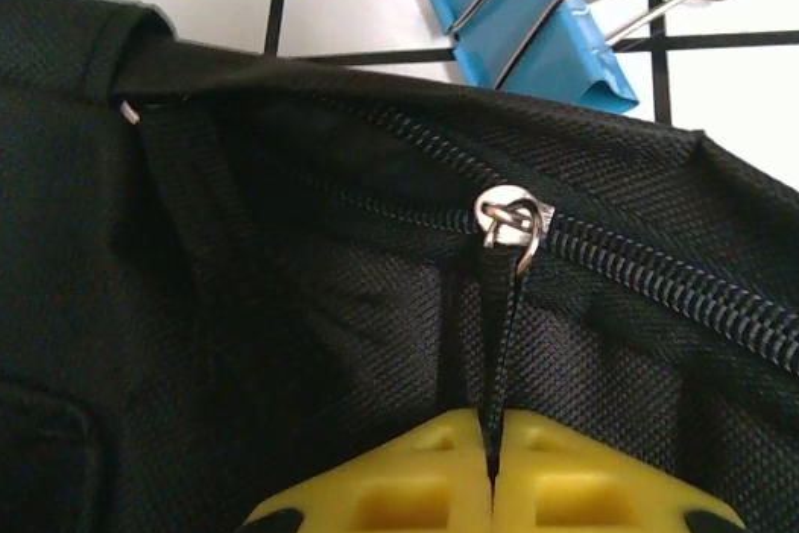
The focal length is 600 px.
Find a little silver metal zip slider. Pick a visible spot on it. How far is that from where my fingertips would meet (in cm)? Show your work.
Where the fingertips would meet: pixel (489, 443), depth ≈ 9.4 cm
Little silver metal zip slider: pixel (515, 217), depth ≈ 9.1 cm
Ahead = object depth − fingertip depth = 9.1 − 9.4 = -0.3 cm
Right of the fingertips ≈ 0.4 cm
Down from the fingertips ≈ -3.5 cm
Straight-line distance = √(ahead² + right² + down²) = √((-0.3)² + 0.4² + (-3.5)²) = 3.5 cm
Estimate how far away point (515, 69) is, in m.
0.133
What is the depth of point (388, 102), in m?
0.085
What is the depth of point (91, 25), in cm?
8.9
